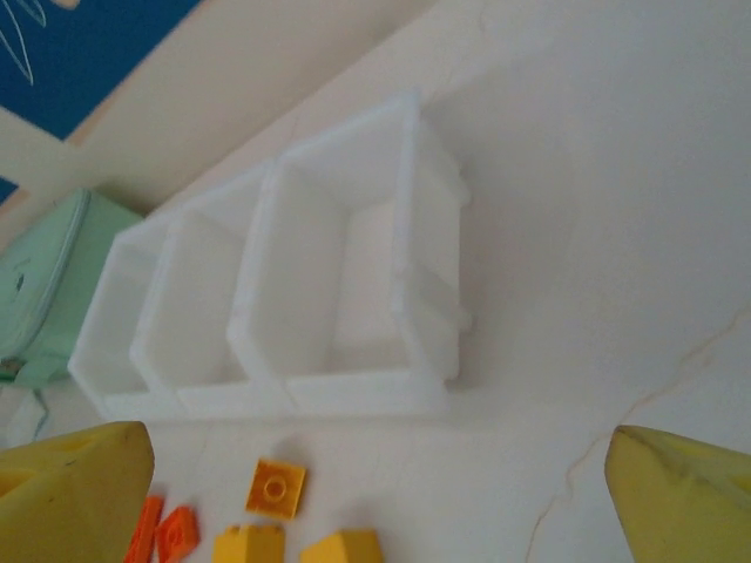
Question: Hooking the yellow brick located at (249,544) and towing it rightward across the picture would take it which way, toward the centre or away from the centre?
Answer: Toward the centre

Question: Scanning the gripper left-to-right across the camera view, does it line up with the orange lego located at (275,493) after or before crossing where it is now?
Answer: Before

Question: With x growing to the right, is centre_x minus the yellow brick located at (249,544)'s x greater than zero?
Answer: Yes

